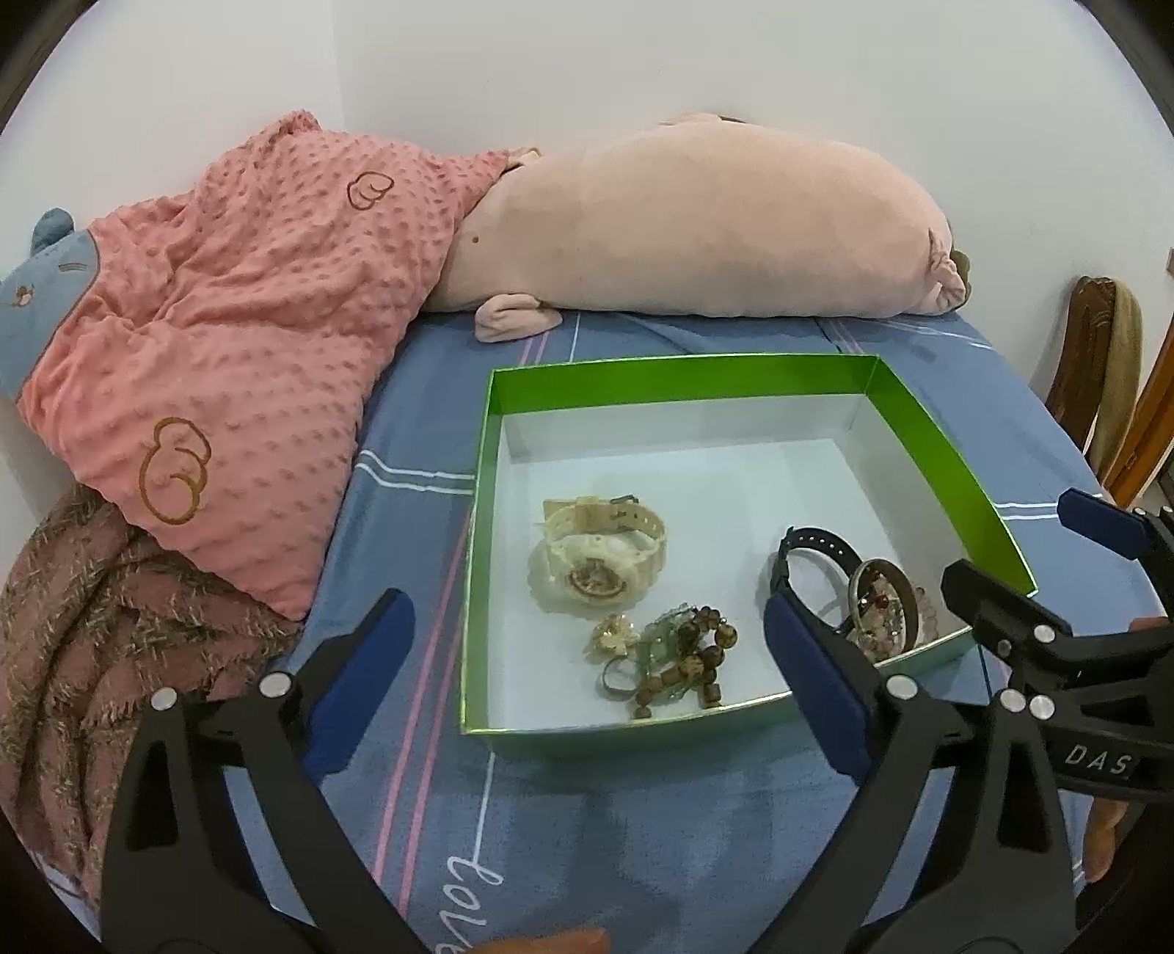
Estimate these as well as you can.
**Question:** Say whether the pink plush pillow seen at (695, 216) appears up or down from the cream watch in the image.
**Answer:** Up.

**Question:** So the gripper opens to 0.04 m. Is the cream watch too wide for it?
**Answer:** Yes.

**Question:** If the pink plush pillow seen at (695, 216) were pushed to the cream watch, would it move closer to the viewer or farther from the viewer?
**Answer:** Closer.

